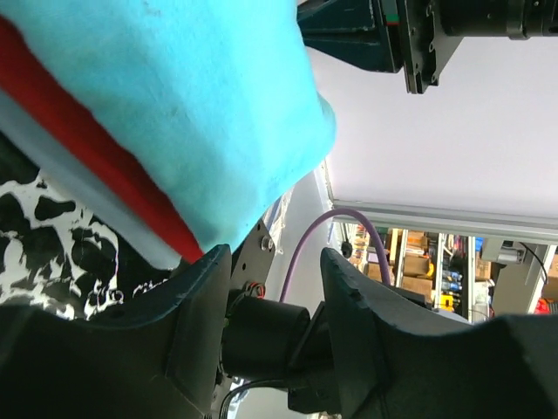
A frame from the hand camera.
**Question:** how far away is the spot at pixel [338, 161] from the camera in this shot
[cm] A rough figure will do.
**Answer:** It's about 54 cm away.

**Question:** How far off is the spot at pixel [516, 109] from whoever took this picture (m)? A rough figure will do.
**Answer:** Roughly 0.38 m from the viewpoint.

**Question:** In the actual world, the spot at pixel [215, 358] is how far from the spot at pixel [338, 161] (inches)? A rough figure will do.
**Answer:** My estimate is 18 in.

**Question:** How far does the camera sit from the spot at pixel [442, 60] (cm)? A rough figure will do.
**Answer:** About 20 cm from the camera.

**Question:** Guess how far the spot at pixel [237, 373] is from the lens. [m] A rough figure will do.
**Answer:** Roughly 0.24 m from the viewpoint.

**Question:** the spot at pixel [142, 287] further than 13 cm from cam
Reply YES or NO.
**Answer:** YES

